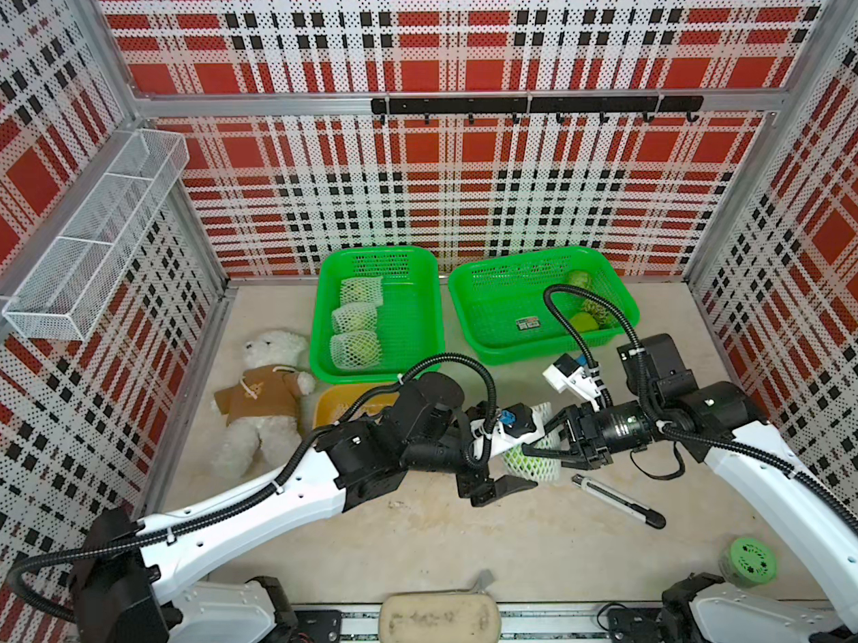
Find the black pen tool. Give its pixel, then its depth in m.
(649, 515), 0.860 m
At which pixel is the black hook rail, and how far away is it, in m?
(515, 106), 0.900 m
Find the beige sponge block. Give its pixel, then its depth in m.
(416, 622), 0.726 m
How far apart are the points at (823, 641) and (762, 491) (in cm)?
13.7
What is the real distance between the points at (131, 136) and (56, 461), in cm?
55.2
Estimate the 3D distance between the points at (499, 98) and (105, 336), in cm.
81.0
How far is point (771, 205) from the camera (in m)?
0.994
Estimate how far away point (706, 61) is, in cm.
87.0
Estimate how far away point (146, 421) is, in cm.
96.7
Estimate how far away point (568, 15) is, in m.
0.819
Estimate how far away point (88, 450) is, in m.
0.809
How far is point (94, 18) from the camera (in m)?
0.791
